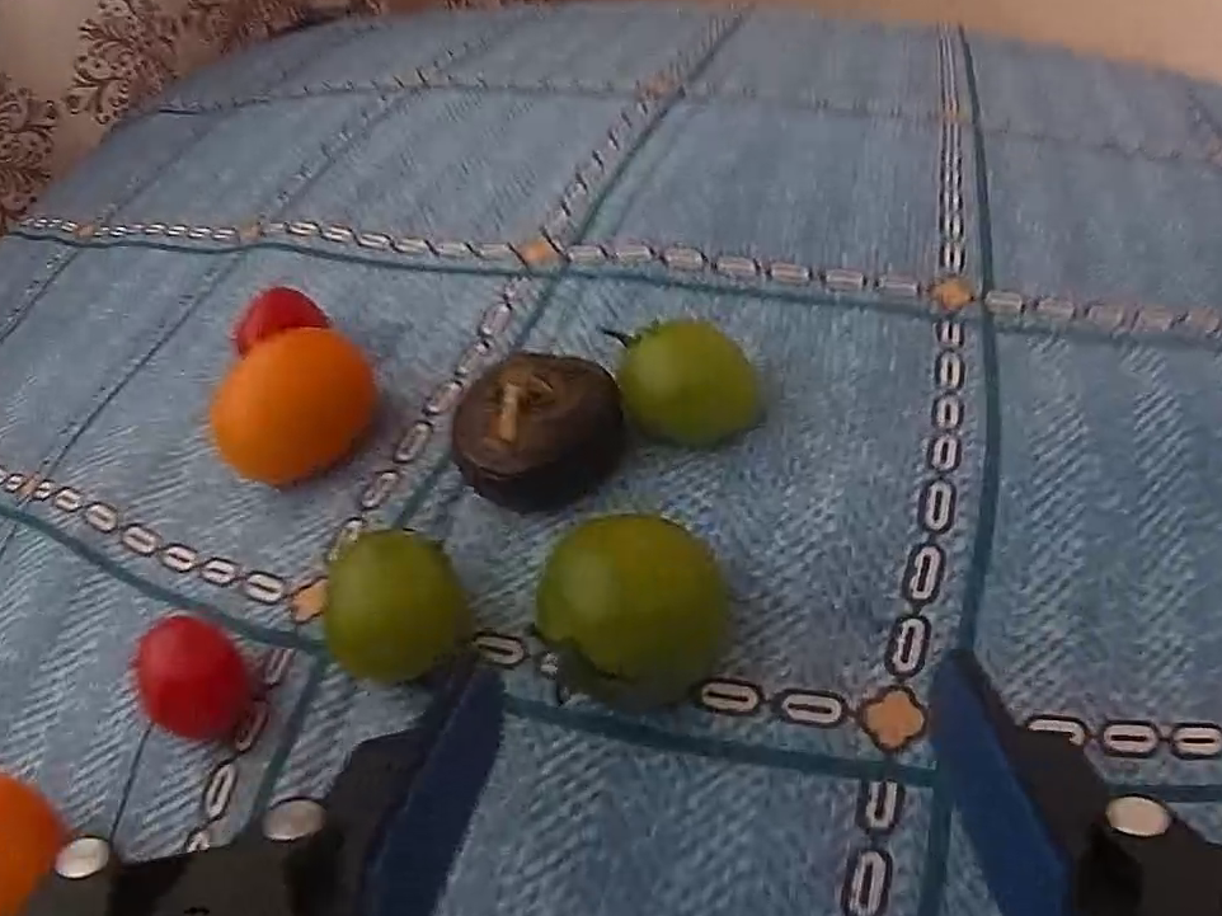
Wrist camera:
Taking error as where the robot ended minus where it should be, in image x increasing rightward: if it should be at the large green fruit @ column 629, row 599 but ended at the smaller green fruit @ column 396, row 616, is the error positive or negative?
Negative
Reading the picture as a north-up map, is the dark brown fruit @ column 537, row 432 further south than the large green fruit @ column 629, row 599?
No
With the photo rotated by one half turn, is the large green fruit @ column 629, row 599 to the left or right of the smaller green fruit @ column 396, row 616?
Left
